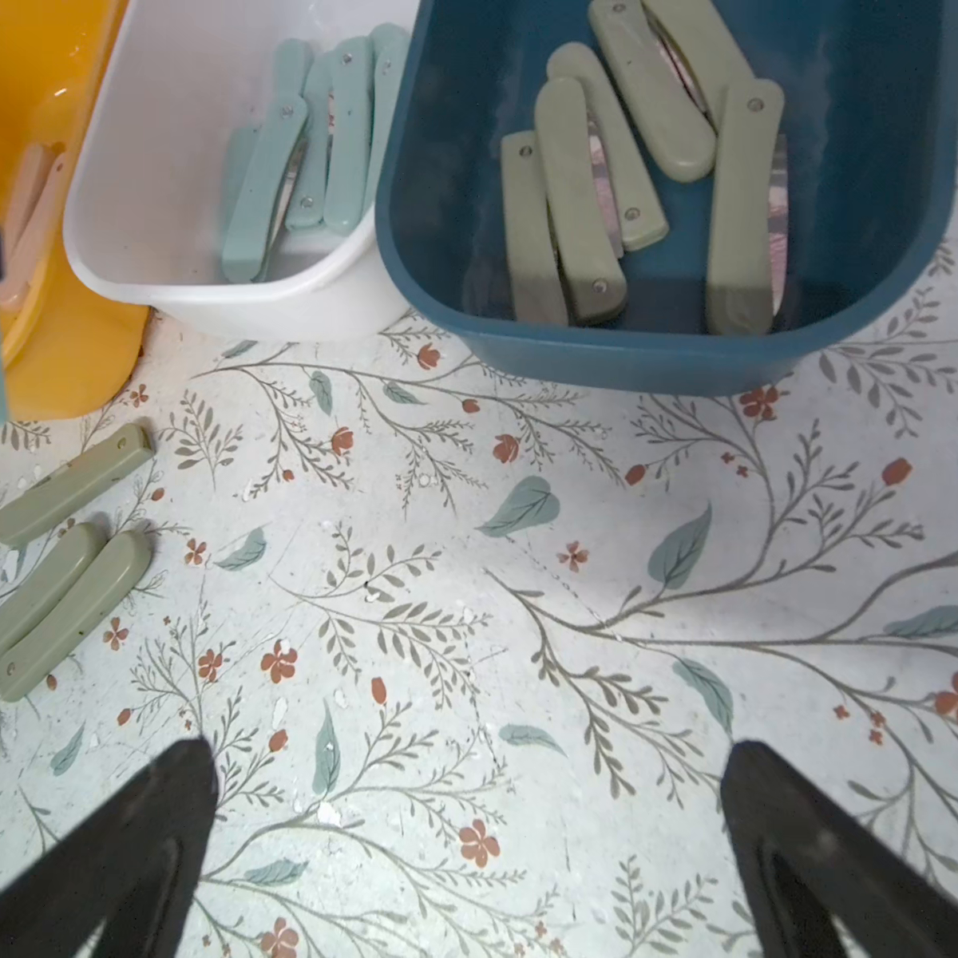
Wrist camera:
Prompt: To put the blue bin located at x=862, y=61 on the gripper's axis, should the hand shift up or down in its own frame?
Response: Up.

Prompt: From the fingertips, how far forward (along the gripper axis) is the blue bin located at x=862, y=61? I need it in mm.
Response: Roughly 182mm.

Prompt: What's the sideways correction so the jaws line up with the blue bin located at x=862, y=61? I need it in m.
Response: 0.146m to the right.

